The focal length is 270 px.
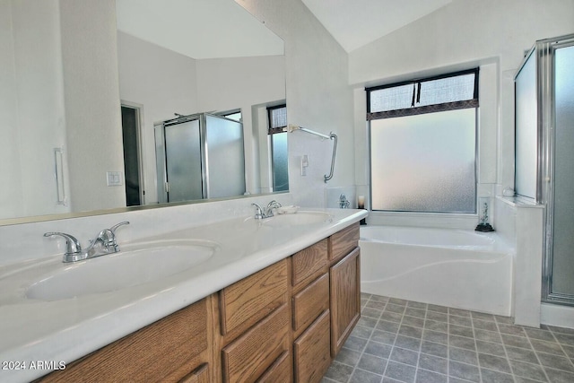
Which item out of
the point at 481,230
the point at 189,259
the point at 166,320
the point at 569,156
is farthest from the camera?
the point at 481,230

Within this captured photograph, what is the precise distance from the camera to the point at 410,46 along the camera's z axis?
2.98 metres

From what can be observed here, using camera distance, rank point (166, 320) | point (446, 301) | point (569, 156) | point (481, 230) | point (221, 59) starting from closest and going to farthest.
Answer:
point (166, 320), point (221, 59), point (569, 156), point (446, 301), point (481, 230)

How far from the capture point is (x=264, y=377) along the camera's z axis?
0.84 meters

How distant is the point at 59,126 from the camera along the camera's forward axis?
853mm

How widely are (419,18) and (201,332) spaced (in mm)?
3567

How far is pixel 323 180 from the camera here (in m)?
2.66

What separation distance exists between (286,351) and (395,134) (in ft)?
9.87

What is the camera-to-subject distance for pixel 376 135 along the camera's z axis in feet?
11.3

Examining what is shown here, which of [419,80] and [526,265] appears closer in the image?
[526,265]

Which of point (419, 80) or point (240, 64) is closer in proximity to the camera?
point (240, 64)

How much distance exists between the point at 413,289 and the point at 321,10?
103 inches

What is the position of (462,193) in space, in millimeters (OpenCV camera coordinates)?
(1959, 20, 3012)

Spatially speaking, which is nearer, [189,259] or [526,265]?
[189,259]

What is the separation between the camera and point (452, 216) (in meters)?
3.03

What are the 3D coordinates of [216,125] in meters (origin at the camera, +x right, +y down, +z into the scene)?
(-0.39, -0.36, 1.48)

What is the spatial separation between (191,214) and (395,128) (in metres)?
2.88

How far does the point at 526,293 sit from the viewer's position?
1.91m

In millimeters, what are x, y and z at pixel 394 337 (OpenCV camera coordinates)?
(717, 978, 1804)

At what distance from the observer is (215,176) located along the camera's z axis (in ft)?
4.85

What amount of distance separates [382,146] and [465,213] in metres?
1.20

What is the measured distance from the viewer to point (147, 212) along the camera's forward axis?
1.07 metres

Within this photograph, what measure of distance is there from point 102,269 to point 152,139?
0.57m
